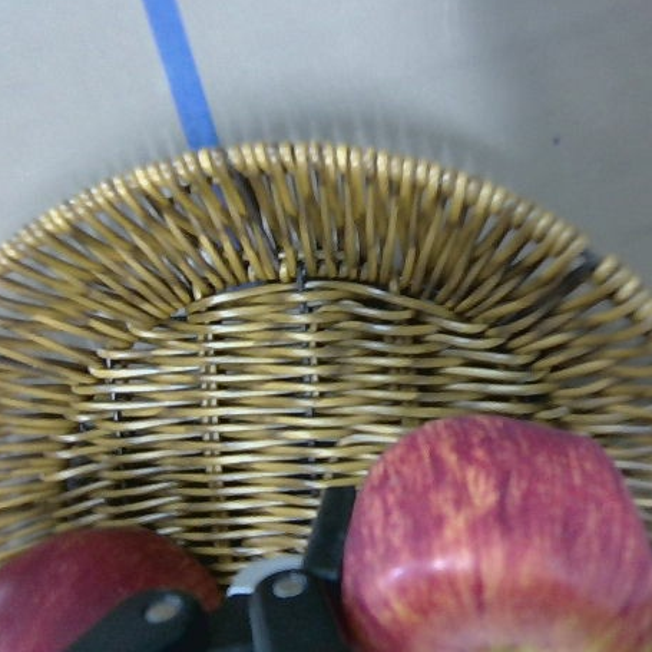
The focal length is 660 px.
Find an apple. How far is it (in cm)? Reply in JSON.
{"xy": [496, 538], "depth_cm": 10.9}
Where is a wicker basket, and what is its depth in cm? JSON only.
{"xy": [197, 350], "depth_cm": 20.1}
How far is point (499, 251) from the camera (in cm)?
17.2
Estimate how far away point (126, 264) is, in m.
0.186
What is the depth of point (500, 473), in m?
0.118
